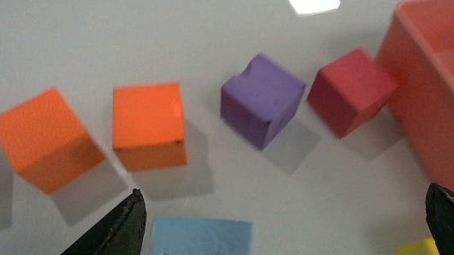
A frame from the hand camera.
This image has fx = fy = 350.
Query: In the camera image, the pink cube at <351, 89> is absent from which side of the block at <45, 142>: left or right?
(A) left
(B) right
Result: (A) left
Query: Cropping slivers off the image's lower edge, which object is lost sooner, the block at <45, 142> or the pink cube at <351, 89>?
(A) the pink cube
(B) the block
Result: (B) the block
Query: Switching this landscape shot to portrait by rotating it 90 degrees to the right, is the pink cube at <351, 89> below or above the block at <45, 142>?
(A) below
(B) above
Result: (A) below
